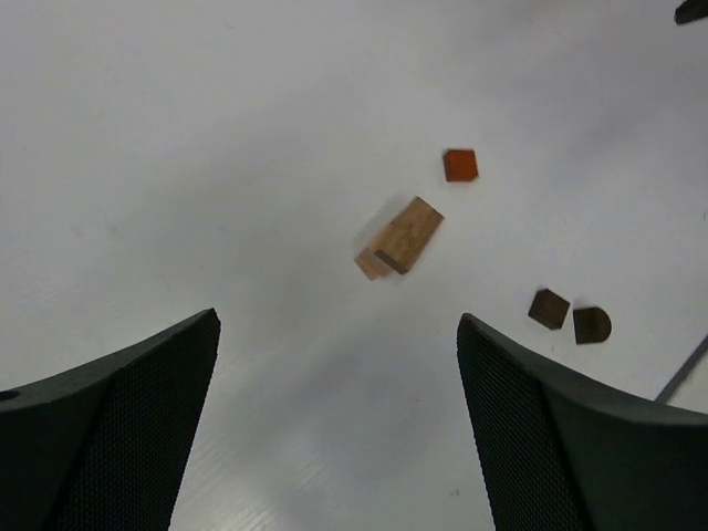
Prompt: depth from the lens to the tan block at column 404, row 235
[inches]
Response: Around 13.6 inches

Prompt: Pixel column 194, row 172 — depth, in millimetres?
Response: Around 378 millimetres

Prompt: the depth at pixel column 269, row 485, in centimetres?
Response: Around 33.7 centimetres

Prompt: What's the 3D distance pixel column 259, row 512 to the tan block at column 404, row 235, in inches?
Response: Around 9.6 inches

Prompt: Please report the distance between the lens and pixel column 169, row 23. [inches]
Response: Around 15.9 inches

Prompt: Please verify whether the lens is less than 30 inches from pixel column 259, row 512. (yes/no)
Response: Yes

